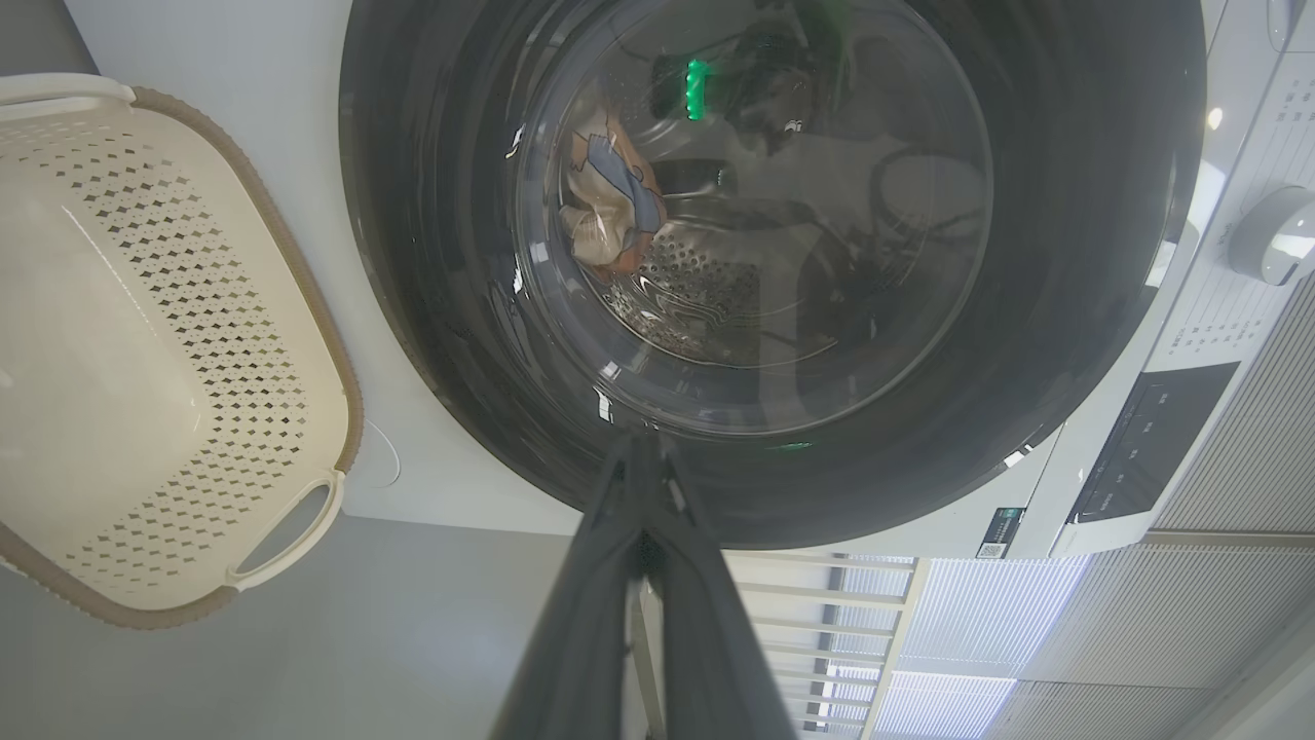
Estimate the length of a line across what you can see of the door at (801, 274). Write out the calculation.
Real size ≈ 43.2 cm
Endpoints: (369, 274), (1146, 274)
Size in pixels = 1146 − 369 = 777 px
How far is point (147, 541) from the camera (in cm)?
32.0
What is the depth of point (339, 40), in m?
0.277
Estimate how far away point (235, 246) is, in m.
0.337
